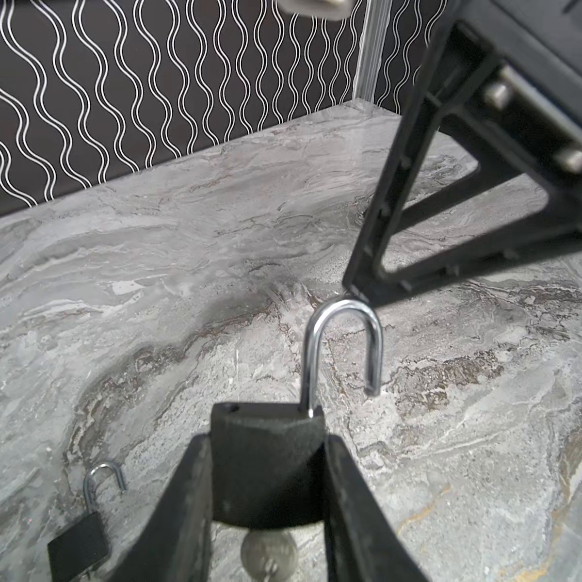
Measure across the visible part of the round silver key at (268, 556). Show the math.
Physical size: about 1.6 cm
Edge pixels: (240, 556), (298, 556)
Size in the image = 298 - 240 = 58 px
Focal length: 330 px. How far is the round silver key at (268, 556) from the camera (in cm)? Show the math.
Depth = focal length * physical size / size in the image = 330 * 1.6 / 58 = 9.1 cm
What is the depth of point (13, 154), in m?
0.462
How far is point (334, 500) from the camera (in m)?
0.073
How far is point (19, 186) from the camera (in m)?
0.485
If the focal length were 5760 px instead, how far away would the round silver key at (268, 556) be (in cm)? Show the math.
Depth = focal length * physical size / size in the image = 5760 * 1.6 / 58 = 158.9 cm
